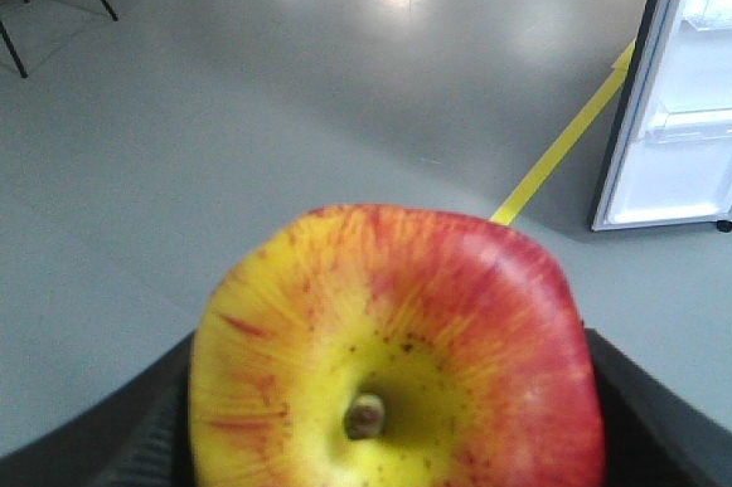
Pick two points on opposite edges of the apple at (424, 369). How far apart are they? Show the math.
Real size ≈ 6.0 cm
Endpoints: (190, 369), (592, 369)
Size in the image = 592 - 190 = 402 px
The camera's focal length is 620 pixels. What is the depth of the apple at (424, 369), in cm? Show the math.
Distance = focal length × real size / size in the image = 620 × 6.0 / 402 = 9.3 cm
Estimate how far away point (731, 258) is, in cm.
160.6
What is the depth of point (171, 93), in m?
2.22
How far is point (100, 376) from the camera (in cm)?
144.0
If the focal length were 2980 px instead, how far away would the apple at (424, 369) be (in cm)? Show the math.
Distance = focal length × real size / size in the image = 2980 × 6.0 / 402 = 44.5 cm
